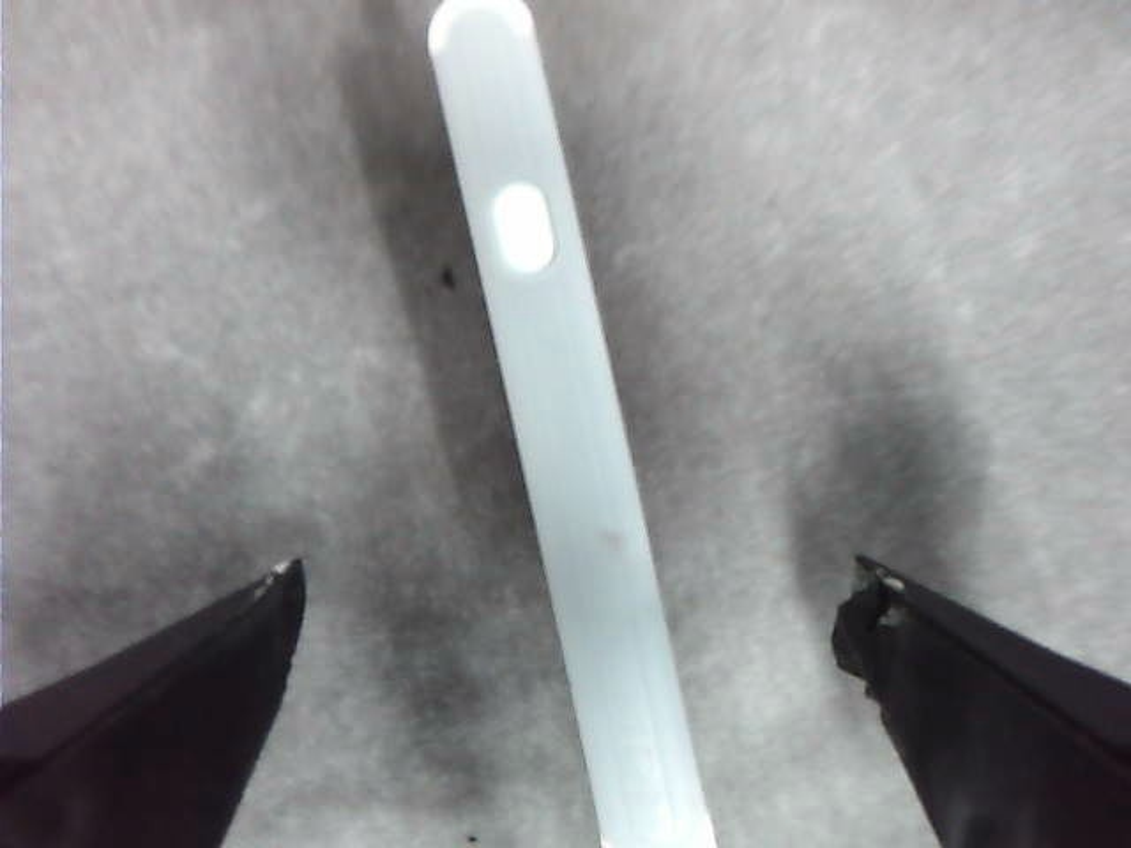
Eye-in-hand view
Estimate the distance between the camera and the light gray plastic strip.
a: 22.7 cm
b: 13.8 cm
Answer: b: 13.8 cm
